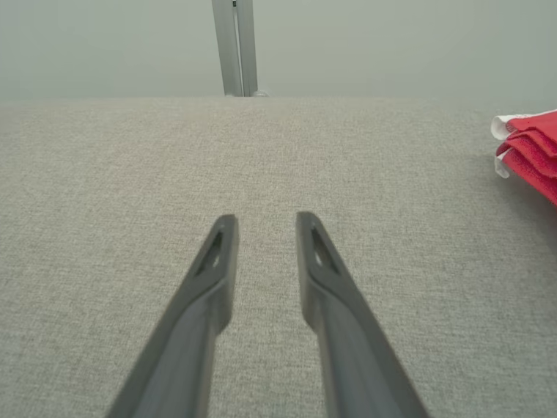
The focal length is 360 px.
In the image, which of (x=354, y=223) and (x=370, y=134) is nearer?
(x=354, y=223)

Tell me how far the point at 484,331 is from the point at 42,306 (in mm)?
236

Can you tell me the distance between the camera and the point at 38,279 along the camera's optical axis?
0.692 feet

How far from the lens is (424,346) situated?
181 millimetres

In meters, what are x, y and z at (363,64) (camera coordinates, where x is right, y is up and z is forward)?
(0.164, 0.279, 0.697)

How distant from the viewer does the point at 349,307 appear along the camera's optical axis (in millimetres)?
75

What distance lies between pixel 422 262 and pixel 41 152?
0.336m

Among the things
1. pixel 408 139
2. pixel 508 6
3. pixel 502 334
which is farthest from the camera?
pixel 508 6

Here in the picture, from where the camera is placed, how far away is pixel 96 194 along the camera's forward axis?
269mm

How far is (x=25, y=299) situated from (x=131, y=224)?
0.076m

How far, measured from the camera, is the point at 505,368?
0.569 ft

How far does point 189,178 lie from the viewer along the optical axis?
0.282 meters

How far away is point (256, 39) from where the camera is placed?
2.253 feet

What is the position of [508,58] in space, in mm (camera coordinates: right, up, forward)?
(417, 273, 663)

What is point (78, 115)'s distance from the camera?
398 millimetres

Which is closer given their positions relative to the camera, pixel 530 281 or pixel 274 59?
pixel 530 281

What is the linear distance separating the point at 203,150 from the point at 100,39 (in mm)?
560

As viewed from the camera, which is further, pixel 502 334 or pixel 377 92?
pixel 377 92

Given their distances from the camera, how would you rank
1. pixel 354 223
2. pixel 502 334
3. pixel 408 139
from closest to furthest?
pixel 502 334
pixel 354 223
pixel 408 139

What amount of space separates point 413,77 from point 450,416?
0.667 metres

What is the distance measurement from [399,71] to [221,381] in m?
0.682

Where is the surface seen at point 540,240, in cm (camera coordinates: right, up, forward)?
(15.9, -1.9, 22.9)

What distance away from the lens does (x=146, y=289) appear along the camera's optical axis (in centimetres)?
20.6
